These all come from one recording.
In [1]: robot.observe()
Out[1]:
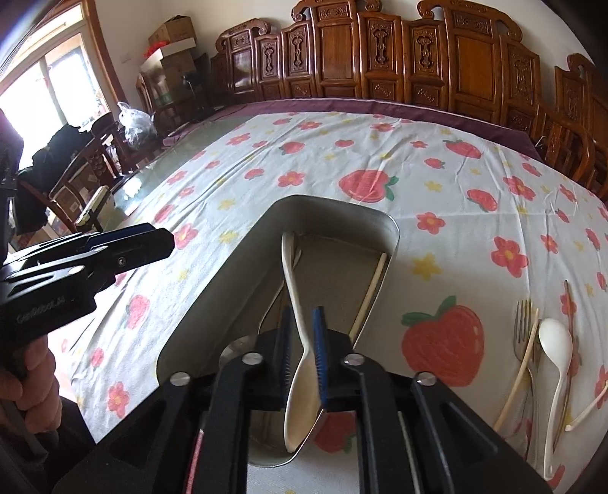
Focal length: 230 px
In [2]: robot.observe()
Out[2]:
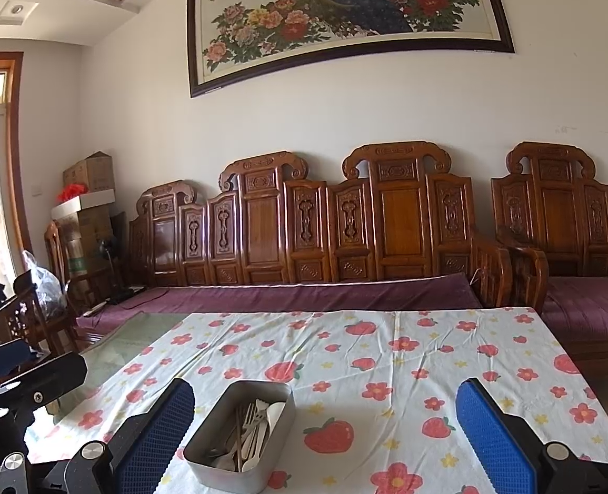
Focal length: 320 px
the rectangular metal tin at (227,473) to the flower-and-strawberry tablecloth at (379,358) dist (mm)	408
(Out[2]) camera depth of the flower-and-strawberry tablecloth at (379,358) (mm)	637
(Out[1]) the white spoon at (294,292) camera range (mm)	204
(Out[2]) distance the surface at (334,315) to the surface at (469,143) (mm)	1092
